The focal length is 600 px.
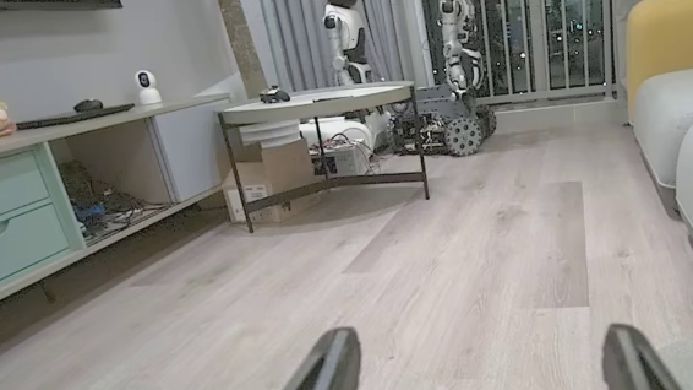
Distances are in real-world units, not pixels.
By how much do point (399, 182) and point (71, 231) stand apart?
4.509 ft

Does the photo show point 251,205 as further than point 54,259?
Yes

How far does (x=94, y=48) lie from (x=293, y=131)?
2.565ft

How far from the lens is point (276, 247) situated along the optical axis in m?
2.22

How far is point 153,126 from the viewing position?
2301 millimetres

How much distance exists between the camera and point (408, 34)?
149.80 inches

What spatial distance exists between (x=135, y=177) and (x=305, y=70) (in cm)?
175.3

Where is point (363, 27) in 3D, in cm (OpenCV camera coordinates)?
(10.8, -94.4, 361.5)

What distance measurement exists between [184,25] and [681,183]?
2.40 m

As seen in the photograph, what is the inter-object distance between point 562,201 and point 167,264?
1.41 metres

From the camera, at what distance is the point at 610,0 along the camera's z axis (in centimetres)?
356.3

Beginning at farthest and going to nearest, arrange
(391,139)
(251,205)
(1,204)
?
(391,139) > (251,205) > (1,204)

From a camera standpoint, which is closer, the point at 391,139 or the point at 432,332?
the point at 432,332

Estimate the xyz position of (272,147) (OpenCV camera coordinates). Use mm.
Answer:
(-274, -176, 2505)

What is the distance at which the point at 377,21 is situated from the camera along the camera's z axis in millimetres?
3839

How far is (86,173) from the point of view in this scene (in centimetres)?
245.4

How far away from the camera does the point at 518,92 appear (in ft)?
12.95

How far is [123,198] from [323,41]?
184.2cm

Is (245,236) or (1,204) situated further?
(245,236)

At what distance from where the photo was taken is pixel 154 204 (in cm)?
237.7

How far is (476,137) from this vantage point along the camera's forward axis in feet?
10.80

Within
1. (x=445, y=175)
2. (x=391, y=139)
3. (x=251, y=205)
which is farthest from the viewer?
(x=391, y=139)

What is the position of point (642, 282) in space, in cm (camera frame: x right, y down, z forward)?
(70.3, 20.8, 135.1)
